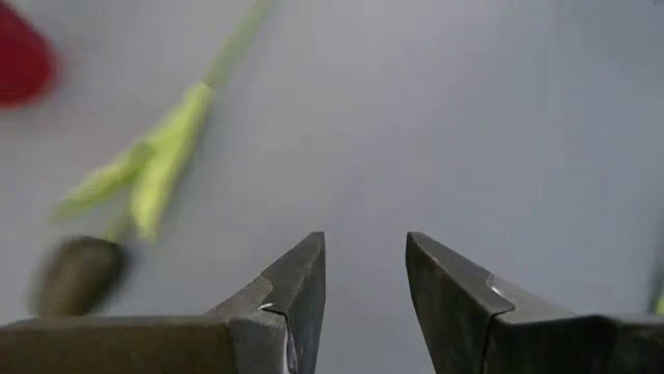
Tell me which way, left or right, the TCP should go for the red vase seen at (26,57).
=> left
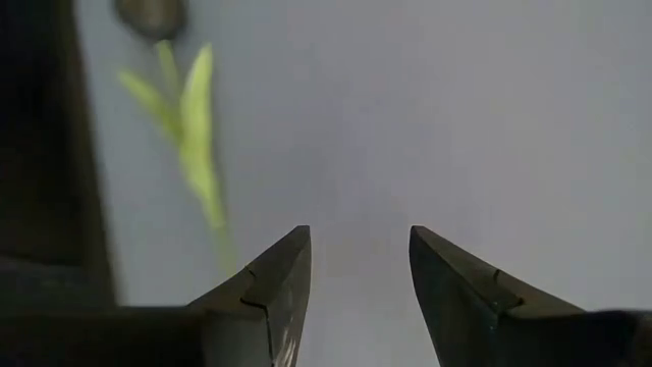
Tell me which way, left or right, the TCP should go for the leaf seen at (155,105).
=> left
